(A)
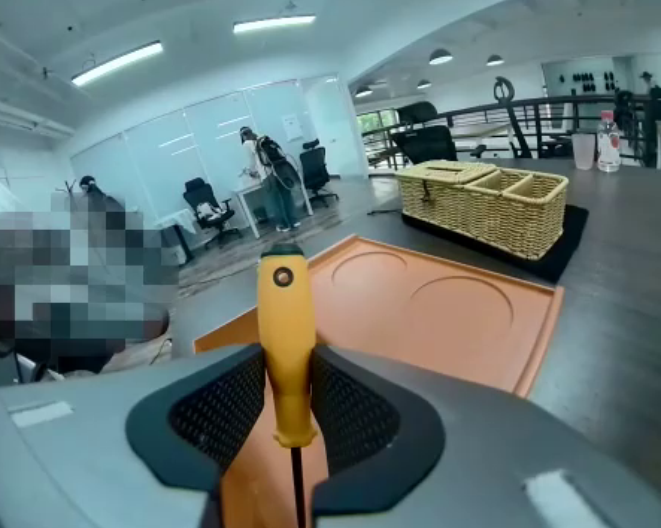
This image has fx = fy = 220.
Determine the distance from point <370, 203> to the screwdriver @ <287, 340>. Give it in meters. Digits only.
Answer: 3.27
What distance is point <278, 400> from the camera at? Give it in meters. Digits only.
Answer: 0.11
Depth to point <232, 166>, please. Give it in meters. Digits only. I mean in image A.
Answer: 3.22
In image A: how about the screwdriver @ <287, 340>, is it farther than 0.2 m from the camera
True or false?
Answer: false
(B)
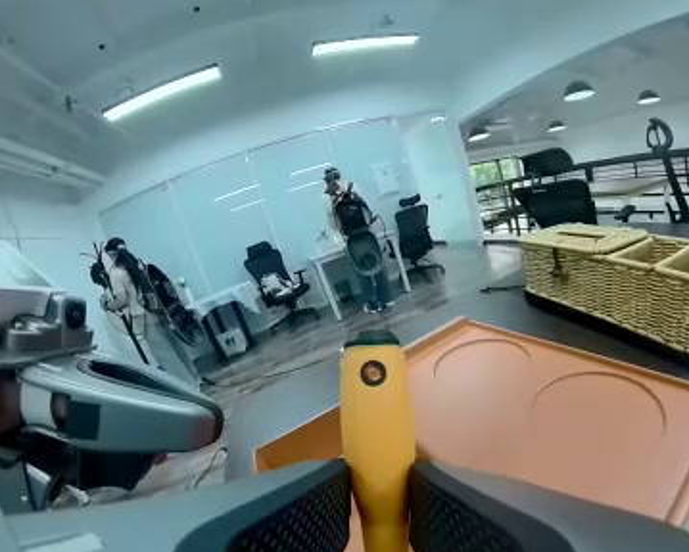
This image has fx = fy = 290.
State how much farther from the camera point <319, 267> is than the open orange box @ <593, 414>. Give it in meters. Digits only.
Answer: 3.25
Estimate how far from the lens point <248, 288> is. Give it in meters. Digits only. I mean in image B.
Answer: 3.37
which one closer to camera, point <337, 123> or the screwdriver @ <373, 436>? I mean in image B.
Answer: screwdriver @ <373, 436>
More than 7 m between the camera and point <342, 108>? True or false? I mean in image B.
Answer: false
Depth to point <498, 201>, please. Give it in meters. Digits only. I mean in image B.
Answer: 4.40
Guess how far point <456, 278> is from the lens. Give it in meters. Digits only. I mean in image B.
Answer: 3.22
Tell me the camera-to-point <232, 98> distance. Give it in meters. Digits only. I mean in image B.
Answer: 3.48
